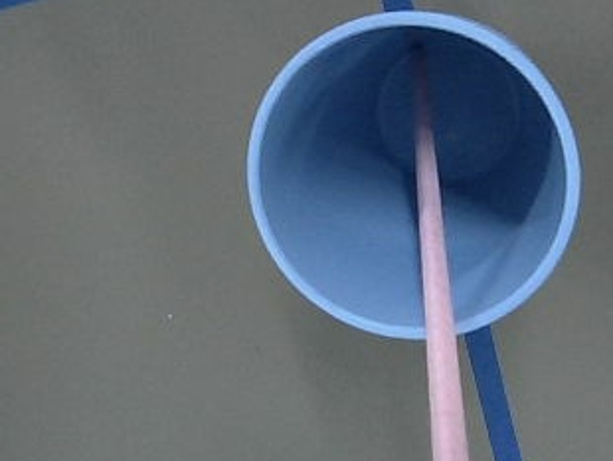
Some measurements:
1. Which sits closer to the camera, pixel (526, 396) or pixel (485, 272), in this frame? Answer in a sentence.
It looks like pixel (485, 272) is nearer.
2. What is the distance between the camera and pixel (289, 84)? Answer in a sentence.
The depth is 22.2 centimetres.
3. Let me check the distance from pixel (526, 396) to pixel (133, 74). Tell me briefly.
Estimated: 19.9 centimetres.
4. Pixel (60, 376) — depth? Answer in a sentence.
Its depth is about 40.7 centimetres.
